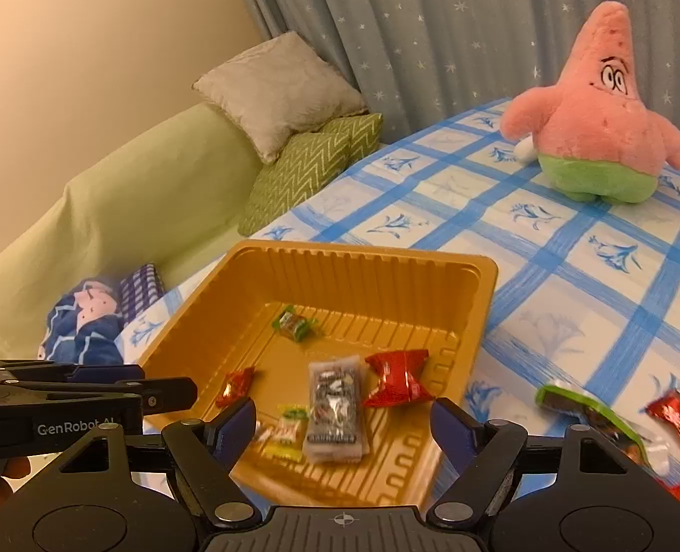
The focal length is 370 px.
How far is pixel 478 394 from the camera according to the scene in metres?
0.260

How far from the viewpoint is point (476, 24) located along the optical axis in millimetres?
678

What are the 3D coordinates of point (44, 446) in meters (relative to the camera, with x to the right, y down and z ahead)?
(-0.112, 0.060, 0.097)

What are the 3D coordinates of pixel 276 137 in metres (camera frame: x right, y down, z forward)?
(-0.193, -0.432, 1.094)

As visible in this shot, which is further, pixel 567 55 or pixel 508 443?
pixel 567 55

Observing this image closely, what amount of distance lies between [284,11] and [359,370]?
143.8 centimetres

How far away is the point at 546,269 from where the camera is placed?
1.071 ft

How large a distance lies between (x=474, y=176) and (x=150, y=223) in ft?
3.475

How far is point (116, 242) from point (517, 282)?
120.3cm

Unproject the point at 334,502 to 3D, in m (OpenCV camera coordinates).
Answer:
(-0.003, 0.141, 0.205)

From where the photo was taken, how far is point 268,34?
1298 millimetres

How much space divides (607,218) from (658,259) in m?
0.084

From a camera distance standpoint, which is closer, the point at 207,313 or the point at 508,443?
the point at 508,443

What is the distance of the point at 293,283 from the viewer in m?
0.381

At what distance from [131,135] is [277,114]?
622 millimetres

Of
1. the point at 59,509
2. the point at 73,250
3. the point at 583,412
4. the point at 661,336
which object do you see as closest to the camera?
the point at 59,509

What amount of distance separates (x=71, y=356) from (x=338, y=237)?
2.599 feet

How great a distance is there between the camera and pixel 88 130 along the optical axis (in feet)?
3.663

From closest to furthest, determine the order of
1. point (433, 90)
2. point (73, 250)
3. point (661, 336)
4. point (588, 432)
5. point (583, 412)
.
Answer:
point (588, 432), point (583, 412), point (661, 336), point (433, 90), point (73, 250)

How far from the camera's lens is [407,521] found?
0.052 metres

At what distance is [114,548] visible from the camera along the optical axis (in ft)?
0.125

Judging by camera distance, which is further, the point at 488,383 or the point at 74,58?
the point at 74,58

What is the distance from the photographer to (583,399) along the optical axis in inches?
7.58
